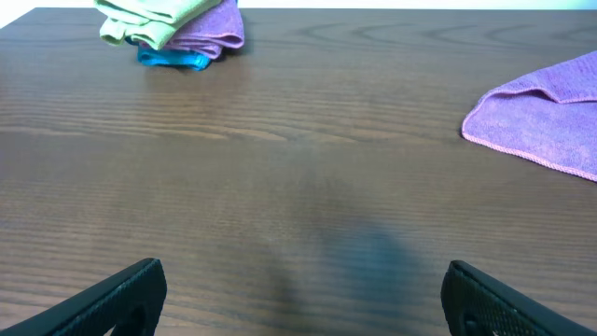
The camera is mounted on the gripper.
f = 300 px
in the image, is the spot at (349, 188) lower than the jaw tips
no
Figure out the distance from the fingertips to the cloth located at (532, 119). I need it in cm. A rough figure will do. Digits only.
36
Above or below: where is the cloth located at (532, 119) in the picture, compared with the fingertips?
above
